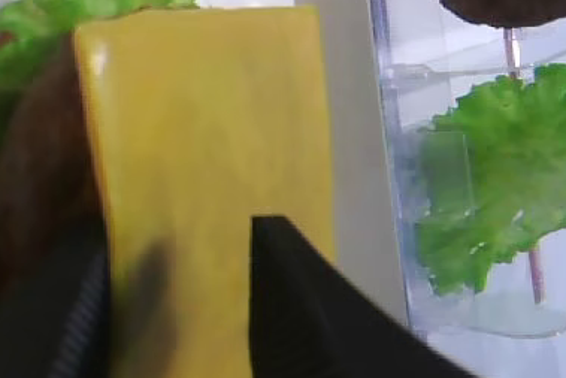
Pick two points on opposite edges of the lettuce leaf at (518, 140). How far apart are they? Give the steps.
Physical size ≈ 6.9 cm
Edges: (487, 82), (565, 227)
Apparent size = √((565 − 487)² + (227 − 82)²) = 165 px
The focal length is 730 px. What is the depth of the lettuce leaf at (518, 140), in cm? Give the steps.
Distance from the camera = focal length × physical size ÷ apparent size = 730 × 6.9 ÷ 165 = 30.5 cm
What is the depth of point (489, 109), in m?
0.30
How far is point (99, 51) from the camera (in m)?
0.11
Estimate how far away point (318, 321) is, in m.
0.08
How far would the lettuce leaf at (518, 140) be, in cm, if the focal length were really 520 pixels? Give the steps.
Distance from the camera = focal length × physical size ÷ apparent size = 520 × 6.9 ÷ 165 = 21.7 cm
